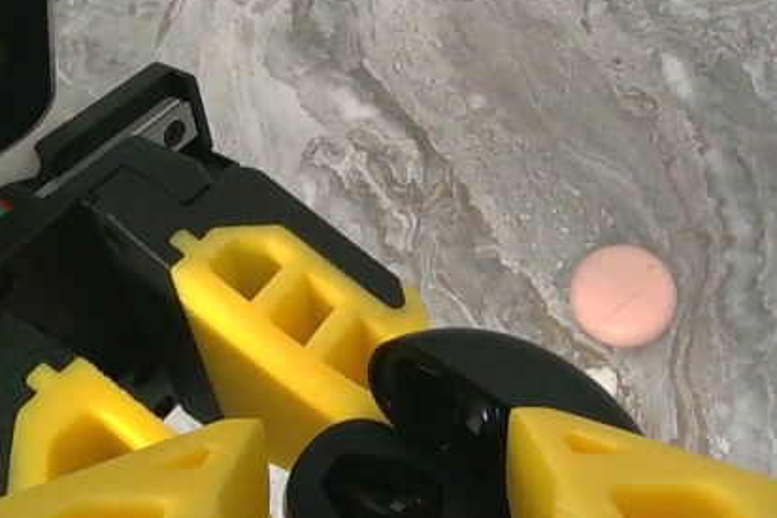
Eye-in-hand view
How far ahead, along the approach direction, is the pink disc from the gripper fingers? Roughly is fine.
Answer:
About 9 inches.
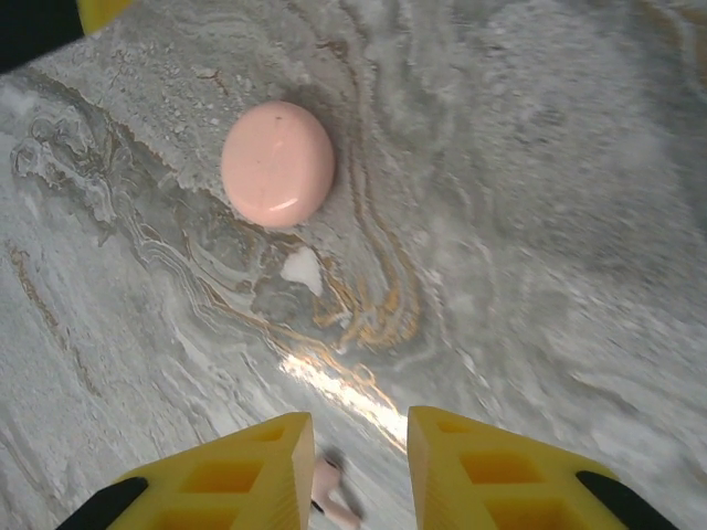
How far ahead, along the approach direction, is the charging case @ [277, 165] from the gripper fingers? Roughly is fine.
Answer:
About 4 inches.
